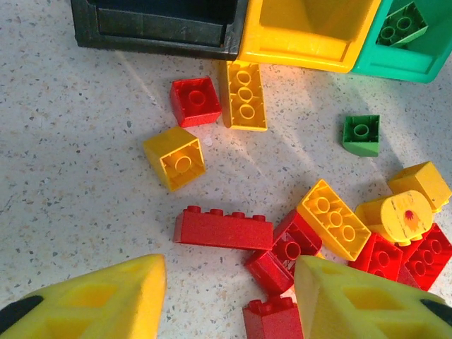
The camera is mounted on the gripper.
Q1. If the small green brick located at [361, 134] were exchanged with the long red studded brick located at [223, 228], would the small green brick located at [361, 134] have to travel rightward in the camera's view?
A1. No.

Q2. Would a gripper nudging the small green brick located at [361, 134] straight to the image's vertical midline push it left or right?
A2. Left.

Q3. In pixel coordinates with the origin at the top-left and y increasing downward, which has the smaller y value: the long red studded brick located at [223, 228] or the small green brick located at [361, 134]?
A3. The small green brick.

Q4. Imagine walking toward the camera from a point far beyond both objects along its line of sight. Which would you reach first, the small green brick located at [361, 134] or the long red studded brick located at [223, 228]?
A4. The small green brick.

